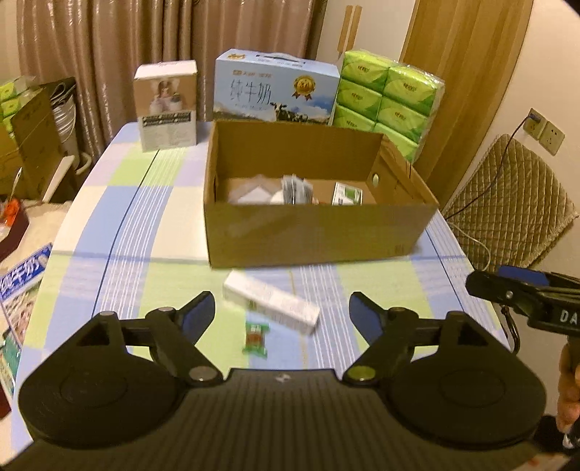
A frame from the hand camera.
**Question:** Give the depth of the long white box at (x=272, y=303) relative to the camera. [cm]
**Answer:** 32.1 centimeters

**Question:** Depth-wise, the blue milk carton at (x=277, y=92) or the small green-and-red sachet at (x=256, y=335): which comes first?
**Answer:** the small green-and-red sachet

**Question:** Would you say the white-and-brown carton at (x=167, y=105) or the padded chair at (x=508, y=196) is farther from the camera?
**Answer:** the padded chair

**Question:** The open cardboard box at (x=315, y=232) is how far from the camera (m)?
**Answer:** 0.351 meters

